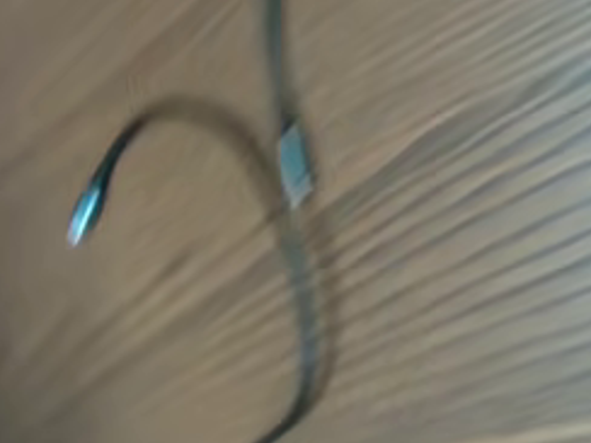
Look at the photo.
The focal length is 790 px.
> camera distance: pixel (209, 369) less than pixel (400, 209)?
no
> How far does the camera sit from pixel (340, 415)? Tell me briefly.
The depth is 35 cm.
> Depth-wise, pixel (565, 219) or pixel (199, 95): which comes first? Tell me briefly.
Pixel (565, 219) is closer to the camera.
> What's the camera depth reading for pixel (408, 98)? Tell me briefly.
30 cm, roughly.
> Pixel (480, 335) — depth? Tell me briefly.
It's roughly 29 cm from the lens.
